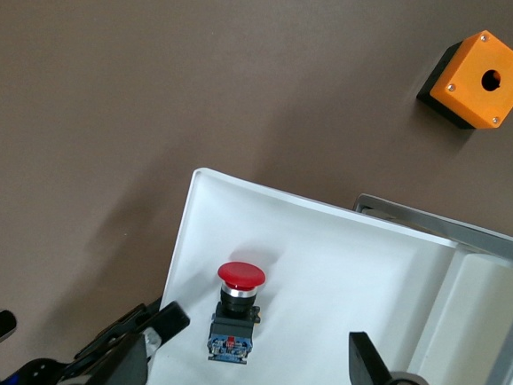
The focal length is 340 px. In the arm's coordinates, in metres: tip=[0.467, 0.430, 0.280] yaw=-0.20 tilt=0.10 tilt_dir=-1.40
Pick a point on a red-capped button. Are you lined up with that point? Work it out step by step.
Red-capped button: at (241, 275)
Going straight down, the gripper lands at: (250, 254)
Offset right in the picture ≈ -0.006 m
Offset up in the picture ≈ -0.008 m
Picture right, in the arm's axes = (cos(yaw), sin(yaw)) = (cos(-0.20), sin(-0.20)) = (0.980, -0.199)
Picture up, in the arm's axes = (-sin(yaw), cos(yaw)) = (0.199, 0.980)
Move = offset right * picture right + offset up * picture up = -0.006 * (0.980, -0.199) + (-0.008) * (0.199, 0.980) = (-0.007, -0.007) m
New position = tip + move = (0.467, 0.430) + (-0.007, -0.007) = (0.460, 0.423) m
Distance to move = sqrt((-0.007)^2 + (-0.007)^2) = 0.010 m
Lined up (within 0.02 m)? 0.010 < 0.02, so yes
